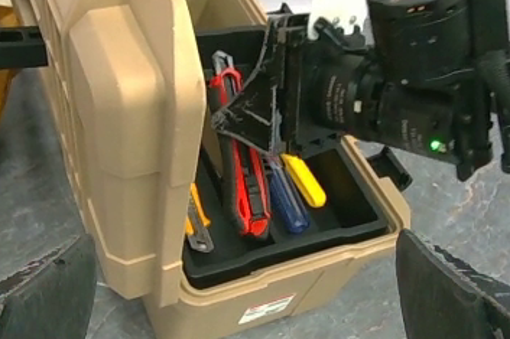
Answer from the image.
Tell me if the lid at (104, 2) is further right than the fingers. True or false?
false
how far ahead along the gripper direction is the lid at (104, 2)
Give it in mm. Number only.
142
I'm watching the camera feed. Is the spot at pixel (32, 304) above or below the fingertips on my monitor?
below
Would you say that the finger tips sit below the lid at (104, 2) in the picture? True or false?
true
